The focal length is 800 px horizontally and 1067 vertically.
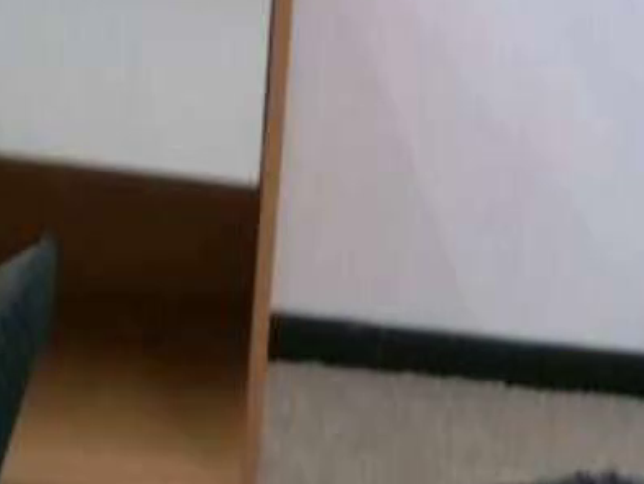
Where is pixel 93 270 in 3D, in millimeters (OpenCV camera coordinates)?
(-256, 24, 887)

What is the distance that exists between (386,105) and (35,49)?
0.46m

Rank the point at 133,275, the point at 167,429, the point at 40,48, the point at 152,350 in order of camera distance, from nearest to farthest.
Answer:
the point at 40,48 → the point at 167,429 → the point at 152,350 → the point at 133,275

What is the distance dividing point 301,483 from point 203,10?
0.39 metres

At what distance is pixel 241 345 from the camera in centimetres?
82.2

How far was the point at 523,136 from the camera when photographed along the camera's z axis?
3.020 feet

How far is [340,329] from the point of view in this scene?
0.96 m

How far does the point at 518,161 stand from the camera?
0.93 meters

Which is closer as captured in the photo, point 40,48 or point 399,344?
point 40,48

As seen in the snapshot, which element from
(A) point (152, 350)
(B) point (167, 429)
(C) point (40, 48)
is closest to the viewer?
(C) point (40, 48)

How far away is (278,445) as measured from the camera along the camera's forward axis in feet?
2.71

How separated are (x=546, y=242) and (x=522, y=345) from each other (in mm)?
100

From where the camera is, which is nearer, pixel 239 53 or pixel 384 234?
pixel 239 53

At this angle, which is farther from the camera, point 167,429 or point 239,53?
point 167,429

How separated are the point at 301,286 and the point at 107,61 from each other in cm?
45.5

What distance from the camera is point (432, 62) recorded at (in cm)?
89.2

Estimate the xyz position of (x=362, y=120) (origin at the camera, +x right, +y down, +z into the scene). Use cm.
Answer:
(4.4, -10.2, 90.5)

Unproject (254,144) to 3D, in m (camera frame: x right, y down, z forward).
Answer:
(-0.048, -0.050, 0.559)

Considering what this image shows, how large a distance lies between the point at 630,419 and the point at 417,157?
0.34 metres

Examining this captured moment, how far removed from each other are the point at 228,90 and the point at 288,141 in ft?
1.19

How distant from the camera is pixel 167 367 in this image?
771mm

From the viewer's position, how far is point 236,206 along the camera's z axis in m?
0.88

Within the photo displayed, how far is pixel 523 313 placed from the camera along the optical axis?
978mm
